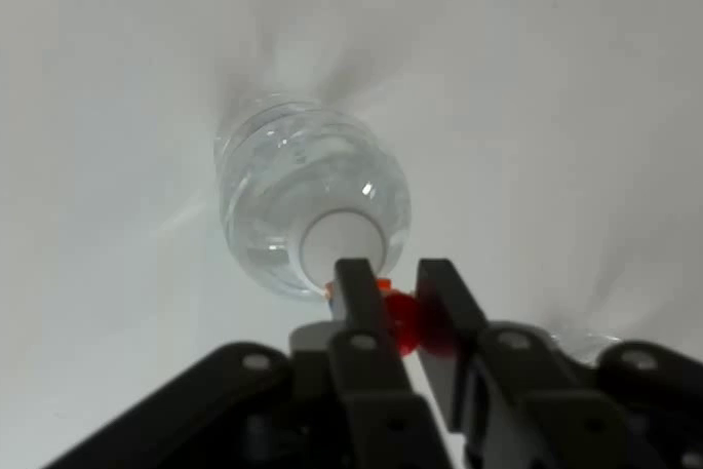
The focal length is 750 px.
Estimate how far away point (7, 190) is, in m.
0.39
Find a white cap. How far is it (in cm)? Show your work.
Position in the image: (344, 235)
Opposite edges: (298, 257), (383, 234)
Size in pixels = √((383 - 298)² + (257 - 234)²) = 88 px
True size ≈ 2.4 cm
Depth = focal length · true size / size in pixels = 750 · 2.4 / 88 = 20.5 cm
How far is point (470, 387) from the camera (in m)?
0.13
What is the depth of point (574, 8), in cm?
38.4
